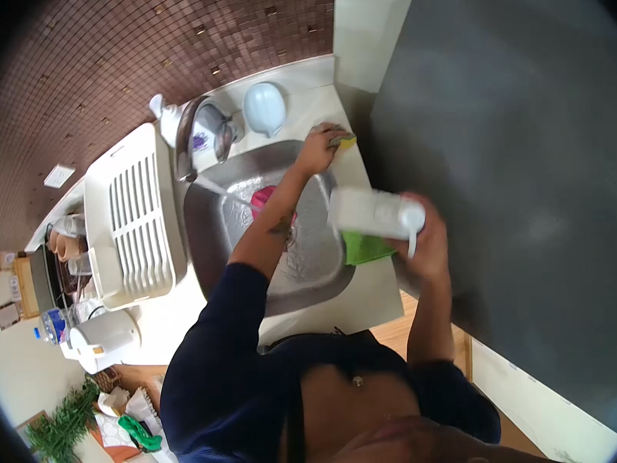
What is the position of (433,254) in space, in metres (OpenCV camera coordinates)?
(0.161, 0.029, 0.275)

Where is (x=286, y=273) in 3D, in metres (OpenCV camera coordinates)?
(-0.067, 0.126, 0.714)

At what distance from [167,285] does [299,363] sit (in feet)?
1.27

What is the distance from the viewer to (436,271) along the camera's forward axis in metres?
0.28

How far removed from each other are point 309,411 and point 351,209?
23.2 centimetres

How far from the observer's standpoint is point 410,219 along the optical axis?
0.722 feet

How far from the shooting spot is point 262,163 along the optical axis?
700 millimetres

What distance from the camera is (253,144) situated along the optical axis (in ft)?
1.71

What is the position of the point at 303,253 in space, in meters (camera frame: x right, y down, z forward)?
(-0.015, 0.066, 0.702)

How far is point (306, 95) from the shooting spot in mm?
502

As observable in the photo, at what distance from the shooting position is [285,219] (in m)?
0.39

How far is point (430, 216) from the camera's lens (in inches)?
10.75

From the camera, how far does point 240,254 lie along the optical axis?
366 mm

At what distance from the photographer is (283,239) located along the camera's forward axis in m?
0.40
